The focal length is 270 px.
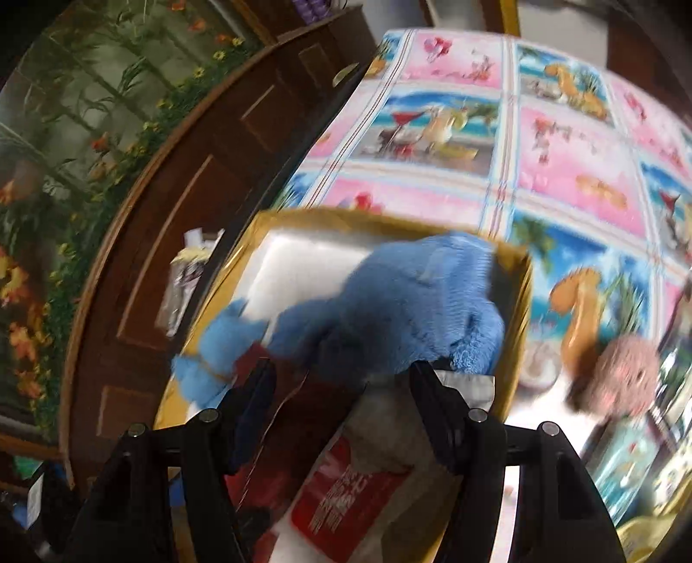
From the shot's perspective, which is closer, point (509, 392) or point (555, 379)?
point (509, 392)

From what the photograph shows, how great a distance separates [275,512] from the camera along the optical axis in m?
0.107

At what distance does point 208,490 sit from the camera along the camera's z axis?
0.145 feet

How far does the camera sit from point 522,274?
0.321ft

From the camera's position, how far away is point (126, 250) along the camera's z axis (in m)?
0.587

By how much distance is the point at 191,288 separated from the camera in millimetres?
607

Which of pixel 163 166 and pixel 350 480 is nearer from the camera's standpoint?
pixel 350 480

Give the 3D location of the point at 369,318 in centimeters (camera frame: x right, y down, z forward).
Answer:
(1.2, 1.1, 11.6)

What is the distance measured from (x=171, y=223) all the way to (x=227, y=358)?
2.497 feet

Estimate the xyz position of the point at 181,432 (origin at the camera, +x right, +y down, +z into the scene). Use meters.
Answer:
(-0.054, 0.046, 0.068)

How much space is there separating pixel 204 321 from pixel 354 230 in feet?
0.391

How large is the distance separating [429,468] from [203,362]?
0.148 metres

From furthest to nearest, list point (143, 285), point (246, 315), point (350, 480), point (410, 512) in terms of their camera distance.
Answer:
point (143, 285), point (246, 315), point (350, 480), point (410, 512)

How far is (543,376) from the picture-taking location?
110 mm

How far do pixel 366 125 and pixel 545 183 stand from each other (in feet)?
0.575

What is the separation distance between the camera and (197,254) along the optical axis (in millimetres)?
638

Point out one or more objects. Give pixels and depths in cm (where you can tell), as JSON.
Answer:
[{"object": "patterned tablecloth", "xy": [562, 152]}, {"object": "teal pack", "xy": [623, 459]}, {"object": "blue towel", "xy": [389, 312], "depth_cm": 11.1}, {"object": "white pouch", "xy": [368, 477], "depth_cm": 9.2}, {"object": "pink plush", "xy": [623, 377]}]

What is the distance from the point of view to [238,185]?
34.65 inches
